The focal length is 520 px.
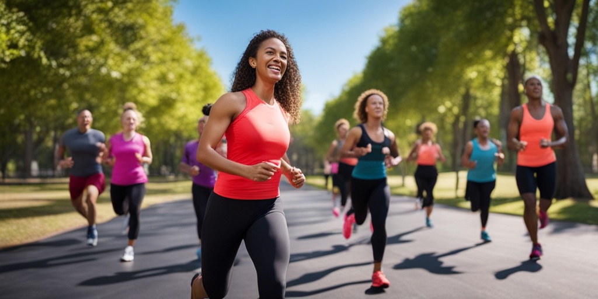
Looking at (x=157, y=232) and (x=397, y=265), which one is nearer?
(x=397, y=265)

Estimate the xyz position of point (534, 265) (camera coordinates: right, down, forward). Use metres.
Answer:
(2.82, 1.39, 6.18)

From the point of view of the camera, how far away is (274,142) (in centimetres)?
312

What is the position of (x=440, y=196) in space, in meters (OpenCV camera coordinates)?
(5.67, 1.89, 20.80)

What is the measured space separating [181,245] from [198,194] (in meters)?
1.90

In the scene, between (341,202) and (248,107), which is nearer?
(248,107)

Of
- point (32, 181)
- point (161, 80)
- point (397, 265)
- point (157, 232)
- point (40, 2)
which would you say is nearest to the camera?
point (397, 265)

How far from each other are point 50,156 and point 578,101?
68.6m

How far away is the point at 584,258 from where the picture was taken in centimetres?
655

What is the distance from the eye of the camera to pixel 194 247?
816cm

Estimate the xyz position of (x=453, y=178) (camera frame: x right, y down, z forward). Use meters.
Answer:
(11.47, 2.19, 38.41)

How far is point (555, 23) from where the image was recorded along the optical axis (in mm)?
16109

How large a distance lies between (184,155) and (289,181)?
167 inches

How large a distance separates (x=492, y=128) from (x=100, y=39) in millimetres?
48462

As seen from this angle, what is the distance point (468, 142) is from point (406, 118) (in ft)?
89.4

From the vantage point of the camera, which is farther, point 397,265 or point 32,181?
point 32,181

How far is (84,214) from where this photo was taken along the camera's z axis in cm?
839

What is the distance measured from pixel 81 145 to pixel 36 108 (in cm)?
1565

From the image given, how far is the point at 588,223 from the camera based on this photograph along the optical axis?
10492 mm

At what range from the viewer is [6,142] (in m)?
35.4

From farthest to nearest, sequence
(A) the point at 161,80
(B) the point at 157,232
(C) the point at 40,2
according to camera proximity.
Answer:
(A) the point at 161,80, (C) the point at 40,2, (B) the point at 157,232

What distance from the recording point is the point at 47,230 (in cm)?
1062

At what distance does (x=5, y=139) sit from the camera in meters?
32.4
